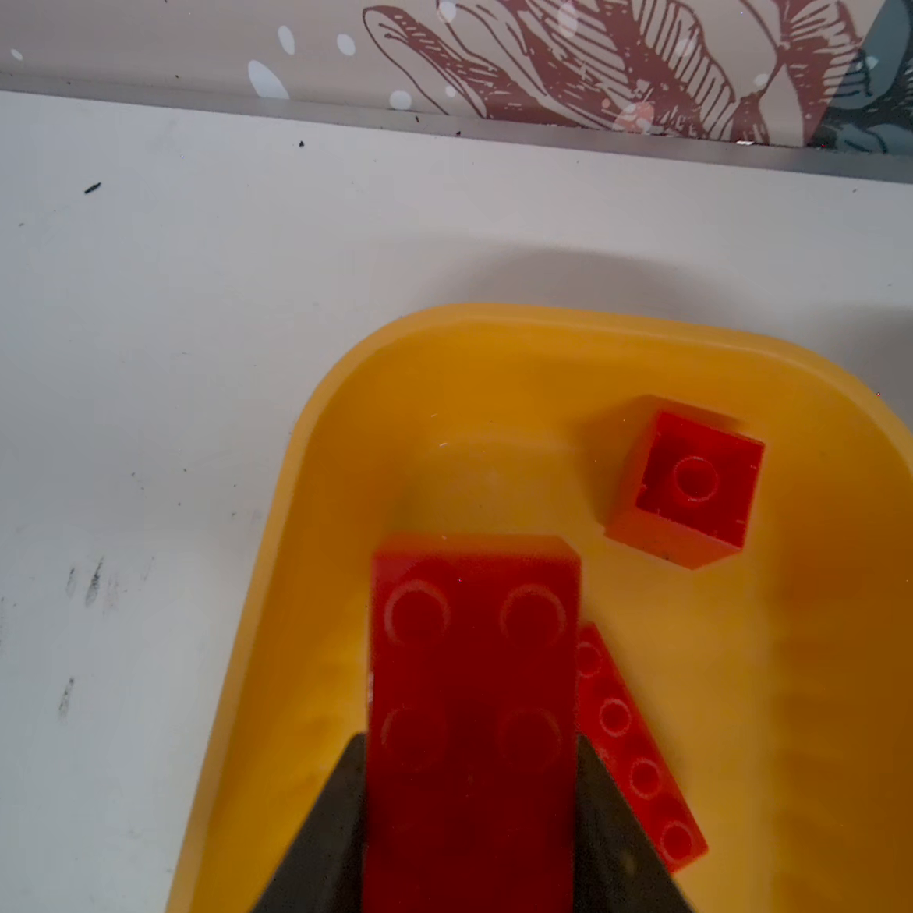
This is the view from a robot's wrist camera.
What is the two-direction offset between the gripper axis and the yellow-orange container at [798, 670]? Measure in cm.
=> 10.2 centimeters to the right, then 3.7 centimeters down
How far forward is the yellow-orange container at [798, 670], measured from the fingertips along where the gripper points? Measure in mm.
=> approximately 52 millimeters
